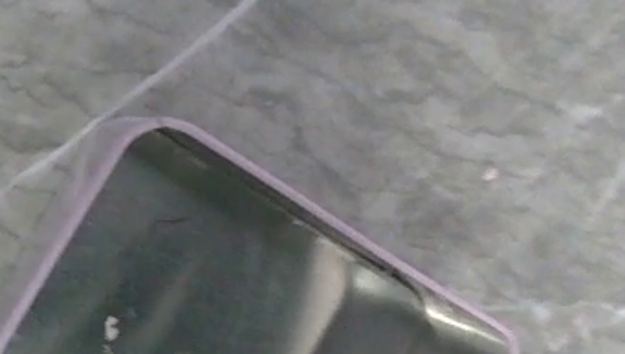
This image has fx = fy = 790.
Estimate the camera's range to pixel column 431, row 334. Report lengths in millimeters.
I'd say 240 millimeters.
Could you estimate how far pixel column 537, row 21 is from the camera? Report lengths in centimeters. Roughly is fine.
It's roughly 25 centimeters from the lens.
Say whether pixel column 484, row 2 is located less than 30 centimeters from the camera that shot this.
Yep
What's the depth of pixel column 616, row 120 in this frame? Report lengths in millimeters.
It's roughly 266 millimeters from the lens.
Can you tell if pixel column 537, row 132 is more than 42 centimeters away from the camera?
Nope
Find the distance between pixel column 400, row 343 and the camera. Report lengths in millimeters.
240 millimeters, roughly.
